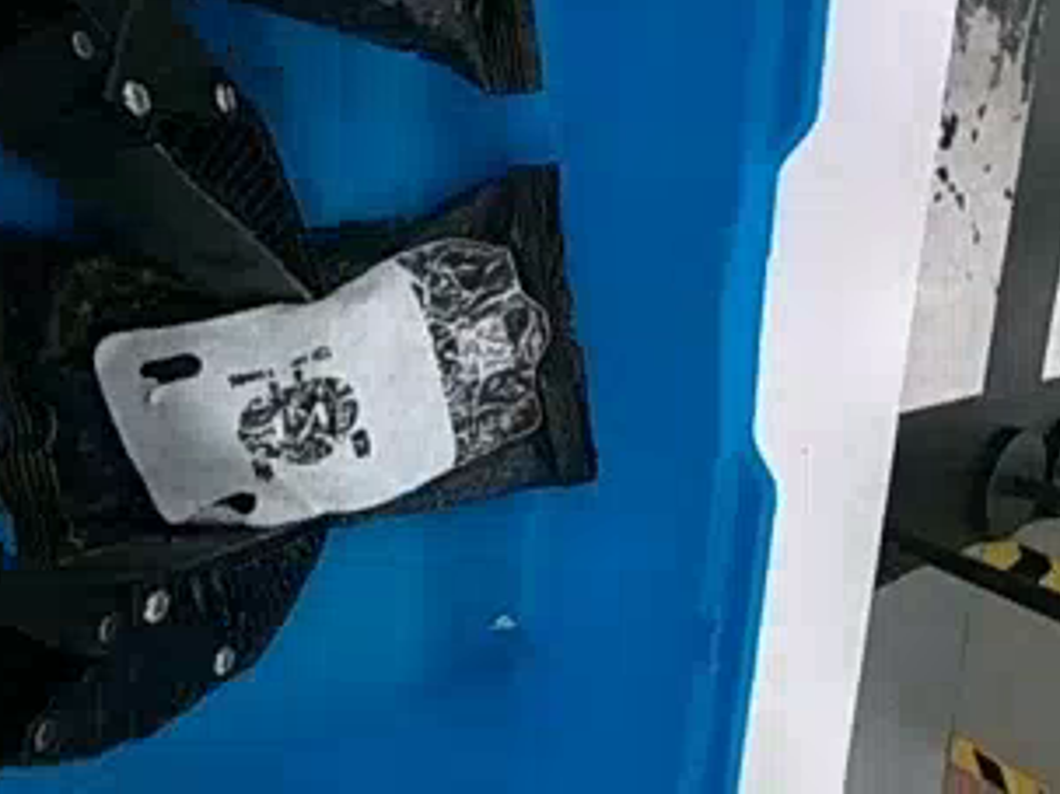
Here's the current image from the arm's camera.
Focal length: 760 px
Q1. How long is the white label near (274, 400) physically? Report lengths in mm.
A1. Estimated 67mm.

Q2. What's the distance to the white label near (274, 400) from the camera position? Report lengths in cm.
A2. The camera is 16.3cm from the white label near (274, 400).

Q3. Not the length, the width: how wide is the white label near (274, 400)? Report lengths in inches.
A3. I'd put it at 1.8in.

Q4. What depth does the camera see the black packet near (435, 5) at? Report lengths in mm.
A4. I'd estimate 160mm.

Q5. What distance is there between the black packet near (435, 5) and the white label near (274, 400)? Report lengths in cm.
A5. Around 9.1cm.

